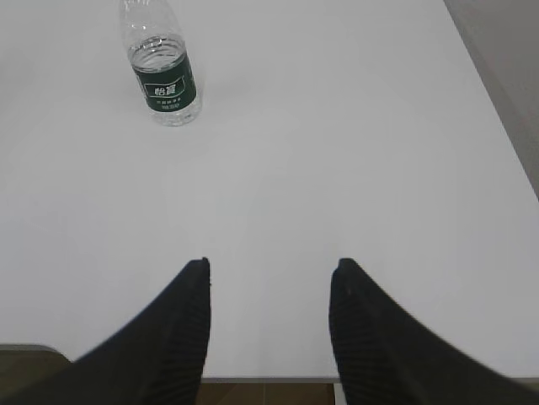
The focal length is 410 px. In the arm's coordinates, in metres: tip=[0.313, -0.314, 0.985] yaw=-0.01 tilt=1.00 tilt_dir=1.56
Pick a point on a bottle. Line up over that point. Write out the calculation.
Bottle: at (162, 71)
Going straight down, the gripper lands at: (259, 386)
Gap right in the picture: about -0.099 m
Gap up in the picture: about 0.281 m
Picture right, in the arm's axes = (cos(yaw), sin(yaw)) = (cos(-0.01), sin(-0.01)) = (1.000, -0.010)
Picture up, in the arm's axes = (-sin(yaw), cos(yaw)) = (0.010, 1.000)
Move = gap right * picture right + gap up * picture up = -0.099 * (1.000, -0.010) + 0.281 * (0.010, 1.000) = (-0.096, 0.282) m
Target = tip + move = (0.313, -0.314) + (-0.096, 0.282) = (0.217, -0.032) m
Length of the move = sqrt((-0.096)^2 + 0.282^2) = 0.298 m
Lined up to begin with (within 0.02 m)? 0.298 >= 0.02, so no
